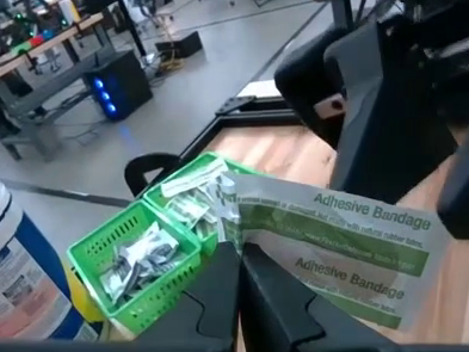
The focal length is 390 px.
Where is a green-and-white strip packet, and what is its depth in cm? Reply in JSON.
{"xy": [360, 246], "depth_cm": 9.8}
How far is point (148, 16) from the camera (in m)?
4.785
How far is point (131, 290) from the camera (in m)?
0.424
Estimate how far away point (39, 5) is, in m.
3.590
